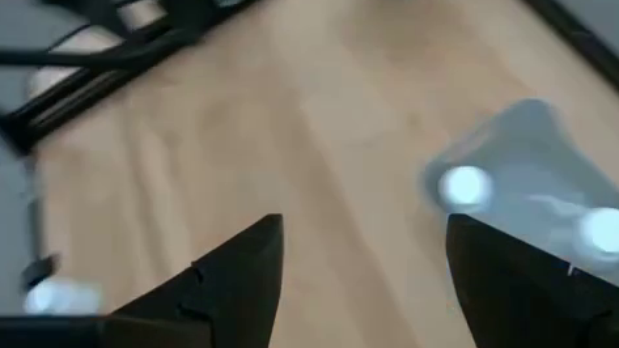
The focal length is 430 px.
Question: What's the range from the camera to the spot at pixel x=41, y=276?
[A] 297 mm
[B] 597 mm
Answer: [B] 597 mm

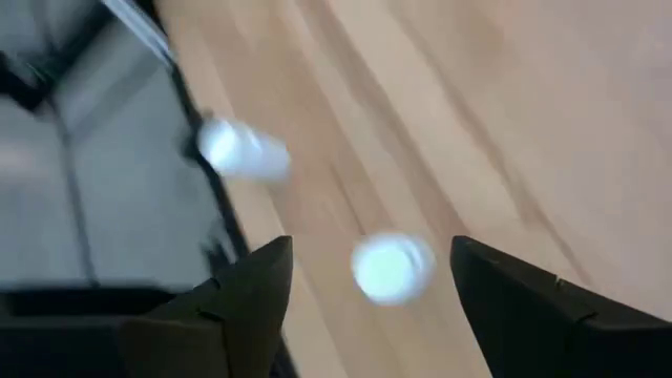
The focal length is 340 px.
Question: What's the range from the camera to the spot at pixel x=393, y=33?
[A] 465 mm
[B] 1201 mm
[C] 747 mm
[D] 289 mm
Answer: [D] 289 mm

